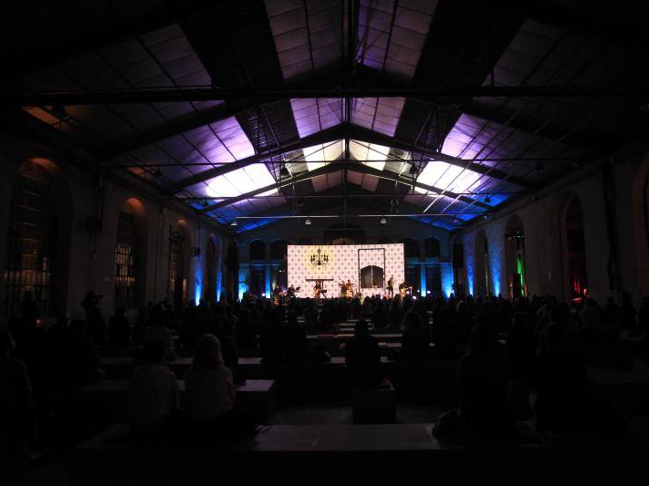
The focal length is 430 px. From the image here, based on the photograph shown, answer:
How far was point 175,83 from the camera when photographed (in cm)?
868

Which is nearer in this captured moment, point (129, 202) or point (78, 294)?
point (78, 294)

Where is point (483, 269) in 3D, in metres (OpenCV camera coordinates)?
(7.55, 1.26, 20.33)

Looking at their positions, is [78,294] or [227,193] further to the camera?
[227,193]

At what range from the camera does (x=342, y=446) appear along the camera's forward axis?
8.67 ft

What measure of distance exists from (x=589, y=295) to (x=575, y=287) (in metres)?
6.99

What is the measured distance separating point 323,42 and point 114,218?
22.5ft

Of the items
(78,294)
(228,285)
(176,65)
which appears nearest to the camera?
(176,65)

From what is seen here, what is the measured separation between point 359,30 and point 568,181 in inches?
285

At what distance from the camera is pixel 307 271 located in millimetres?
21625

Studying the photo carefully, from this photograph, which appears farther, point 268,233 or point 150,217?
point 268,233

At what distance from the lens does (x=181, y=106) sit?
980 cm

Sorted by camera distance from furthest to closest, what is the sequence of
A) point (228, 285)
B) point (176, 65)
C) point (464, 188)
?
point (228, 285)
point (464, 188)
point (176, 65)

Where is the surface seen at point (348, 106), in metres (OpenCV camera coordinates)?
(0.63, -3.62, 11.43)

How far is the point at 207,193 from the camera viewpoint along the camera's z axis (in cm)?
1634

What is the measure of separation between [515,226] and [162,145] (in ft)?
42.5

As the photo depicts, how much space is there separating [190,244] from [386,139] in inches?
341

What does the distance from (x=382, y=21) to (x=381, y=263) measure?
14343mm

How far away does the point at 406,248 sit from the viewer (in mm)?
23847

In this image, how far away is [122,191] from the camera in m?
11.8

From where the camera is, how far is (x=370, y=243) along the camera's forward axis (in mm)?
23549

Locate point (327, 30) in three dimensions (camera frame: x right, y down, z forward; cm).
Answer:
(6, -433, 883)

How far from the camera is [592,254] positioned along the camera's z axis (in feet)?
35.8
